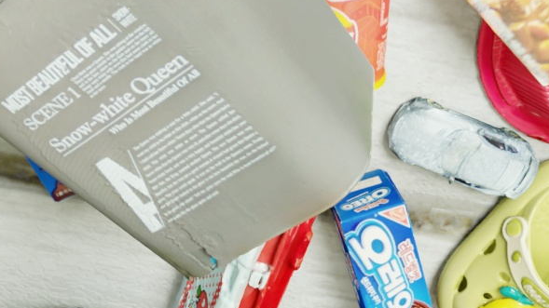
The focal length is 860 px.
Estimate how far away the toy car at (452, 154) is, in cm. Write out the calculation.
Edges: (389, 121), (535, 176)
Real size ≈ 12.5 cm
Size in pixels = √((535 - 389)² + (176 - 121)²) = 156 px
Distance from the camera = focal length × real size / size in pixels = 860 × 12.5 / 156 = 68.9 cm
